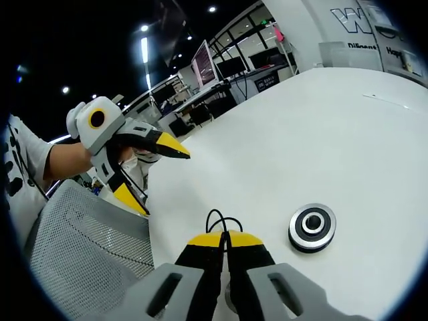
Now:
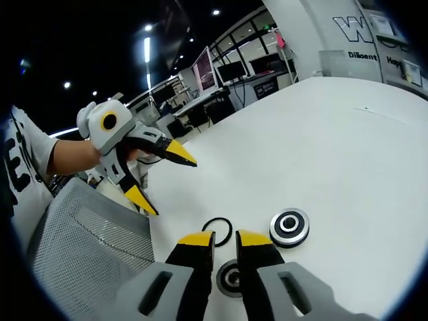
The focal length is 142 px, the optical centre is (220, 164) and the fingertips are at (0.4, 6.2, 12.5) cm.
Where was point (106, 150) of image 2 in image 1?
[96, 149]
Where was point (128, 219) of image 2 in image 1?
[125, 221]
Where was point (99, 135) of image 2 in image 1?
[88, 134]
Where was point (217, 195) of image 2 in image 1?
[221, 192]
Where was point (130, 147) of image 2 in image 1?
[122, 145]
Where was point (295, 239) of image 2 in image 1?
[320, 242]
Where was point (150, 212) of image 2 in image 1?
[140, 212]
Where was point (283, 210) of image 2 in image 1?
[304, 207]
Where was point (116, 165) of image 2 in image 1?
[106, 164]
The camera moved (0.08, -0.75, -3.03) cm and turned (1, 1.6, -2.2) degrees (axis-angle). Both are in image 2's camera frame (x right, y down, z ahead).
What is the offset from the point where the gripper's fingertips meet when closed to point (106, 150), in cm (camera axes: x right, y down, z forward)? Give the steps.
Same point in image 1: (96, 149)
Lens distortion: too large to triangulate
Depth by eye ≈ 16.0 cm
Right of the camera ≈ -16.9 cm
Down from the camera ≈ -2.1 cm
Offset = (right, down, depth) − fingertips = (-16.9, -2.1, 16.0) − (0.4, 6.2, 12.5) = (-17.3, -8.3, 3.5) cm
Is that point where the fingertips would close? no
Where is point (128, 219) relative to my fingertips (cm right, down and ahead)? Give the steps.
Same point in image 1: (125, 221)
Lens distortion: too large to triangulate
Depth by eye ≈ 22.3 cm
Right of the camera ≈ -18.4 cm
Down from the camera ≈ 11.0 cm
Offset = (right, down, depth) − fingertips = (-18.4, 11.0, 22.3) − (0.4, 6.2, 12.5) = (-18.8, 4.8, 9.8) cm
Is that point where the fingertips would close? no
